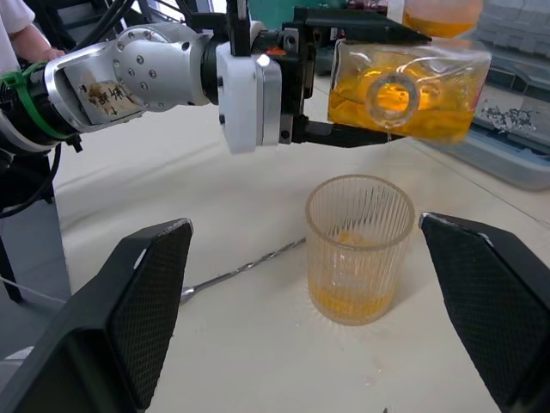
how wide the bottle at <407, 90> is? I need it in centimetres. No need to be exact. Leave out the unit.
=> 5
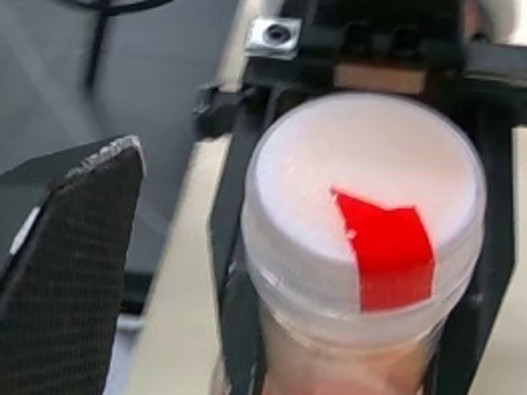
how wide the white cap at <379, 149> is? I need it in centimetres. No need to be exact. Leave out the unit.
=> 4
